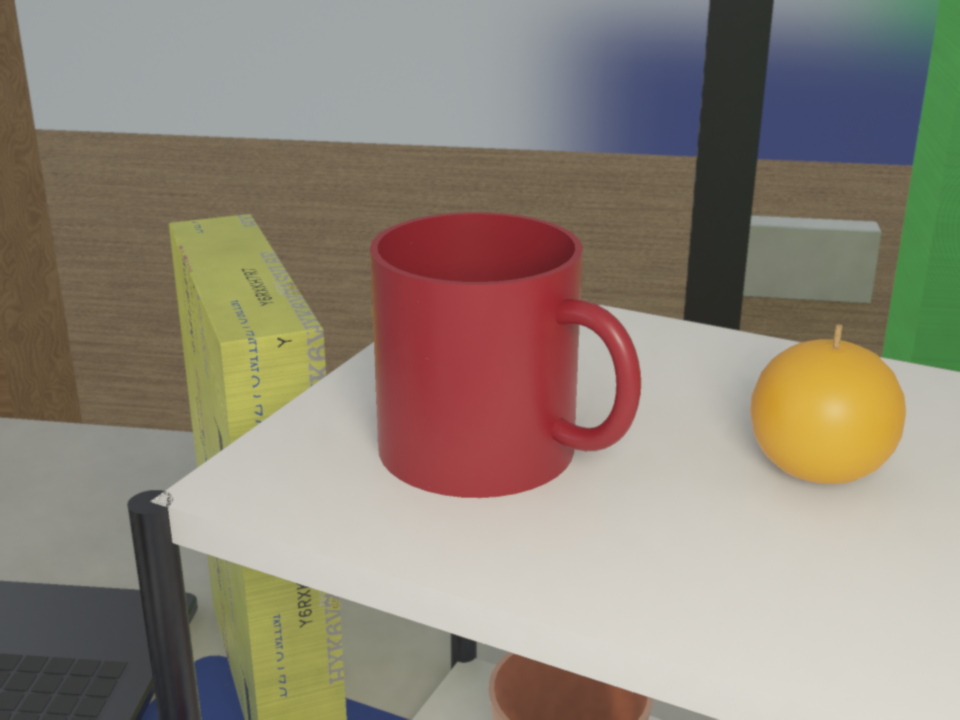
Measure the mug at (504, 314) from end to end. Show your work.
Real span: about 12.5 cm
Opposite edges: (501, 213), (512, 494)
Apparent span = sqrt((512 - 501)^2 + (494 - 213)^2) = 281 px
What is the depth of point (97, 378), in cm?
305.3
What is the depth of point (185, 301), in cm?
74.8
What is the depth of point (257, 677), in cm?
69.8
